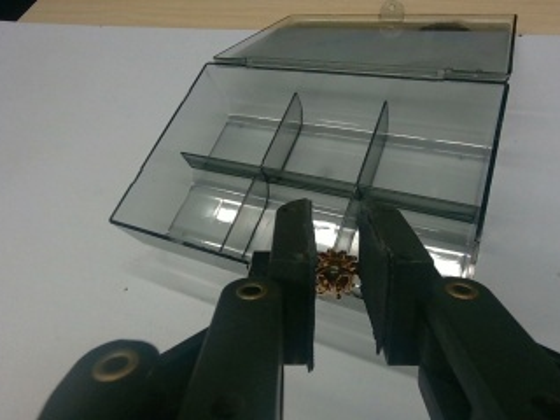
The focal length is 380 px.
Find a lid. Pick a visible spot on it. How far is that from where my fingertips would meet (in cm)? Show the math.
Where the fingertips would meet: pixel (332, 231), depth ≈ 11.2 cm
Lid: pixel (417, 46), depth ≈ 26.8 cm
Ahead = object depth - fingertip depth = 26.8 - 11.2 = 15.6 cm
Right of the fingertips ≈ 7.3 cm
Down from the fingertips ≈ -12.2 cm
Total distance = √(ahead² + right² + down²) = √(15.6² + 7.3² + (-12.2)²) = 21.1 cm
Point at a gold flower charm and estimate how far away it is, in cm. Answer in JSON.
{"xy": [336, 265], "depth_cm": 10.6}
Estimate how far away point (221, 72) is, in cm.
25.4
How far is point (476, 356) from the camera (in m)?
0.055
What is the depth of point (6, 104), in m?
0.384
